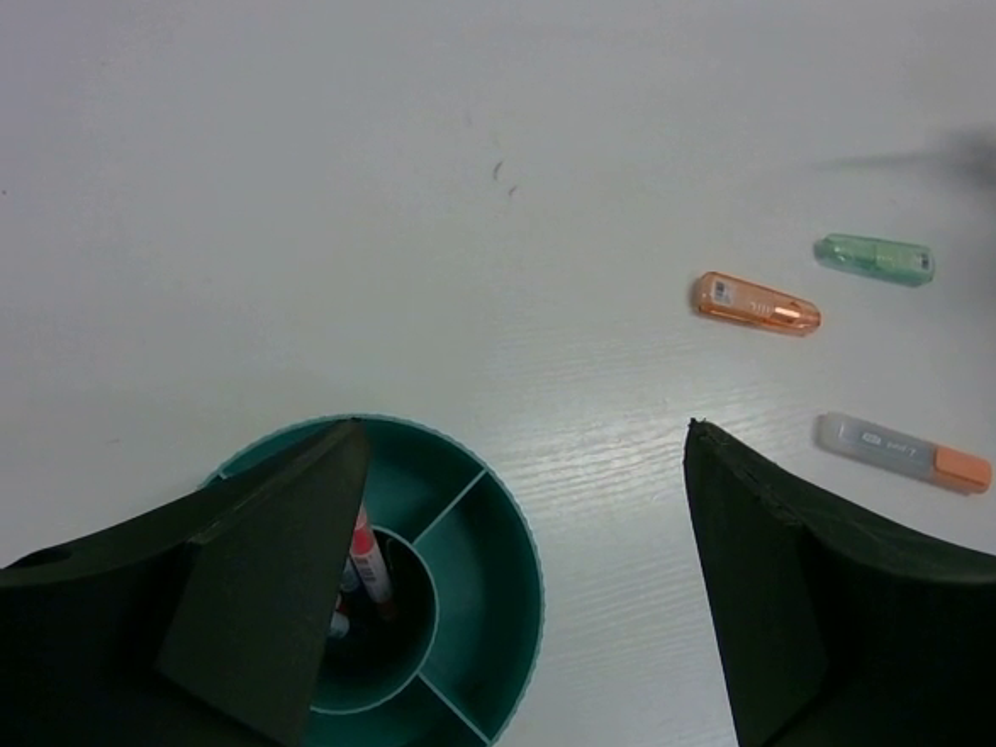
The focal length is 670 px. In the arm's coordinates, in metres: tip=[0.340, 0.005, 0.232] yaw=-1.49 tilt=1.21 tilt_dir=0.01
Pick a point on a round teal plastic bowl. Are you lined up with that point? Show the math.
Round teal plastic bowl: pixel (530, 600)
Going straight down, the gripper lands at: (467, 508)
Error right in the image ≈ 0.025 m
Error up in the image ≈ -0.038 m
Image right, in the arm's axes = (cos(yaw), sin(yaw)) = (cos(-1.49), sin(-1.49)) = (0.081, -0.997)
Image up, in the arm's axes = (-sin(yaw), cos(yaw)) = (0.997, 0.081)
Move = error right × image right + error up × image up = 0.025 × (0.081, -0.997) + (-0.038) × (0.997, 0.081) = (-0.036, -0.028) m
New position = tip + move = (0.340, 0.005) + (-0.036, -0.028) = (0.304, -0.023) m
Length of the move = √((-0.036)² + (-0.028)²) = 0.046 m
Lined up (within 0.02 m)? 0.046 ≥ 0.02, so no
